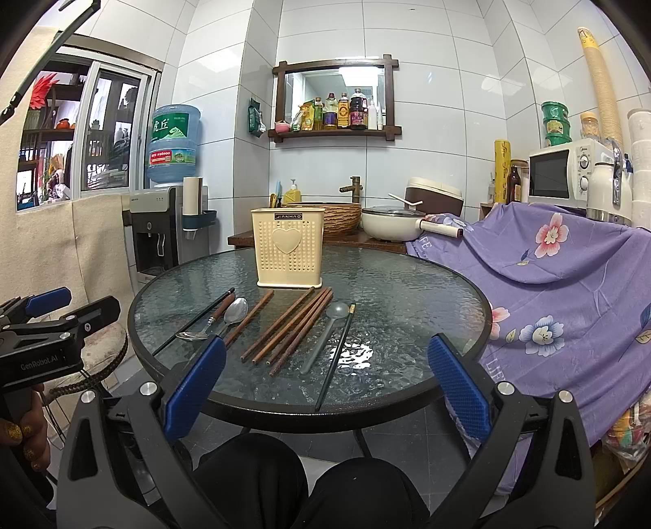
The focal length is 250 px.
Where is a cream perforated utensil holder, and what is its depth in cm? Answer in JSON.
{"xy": [288, 236], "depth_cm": 47.5}
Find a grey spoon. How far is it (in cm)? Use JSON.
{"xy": [337, 309], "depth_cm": 39.3}
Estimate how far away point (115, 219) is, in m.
0.883
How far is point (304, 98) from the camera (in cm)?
131.4
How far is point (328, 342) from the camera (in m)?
0.316
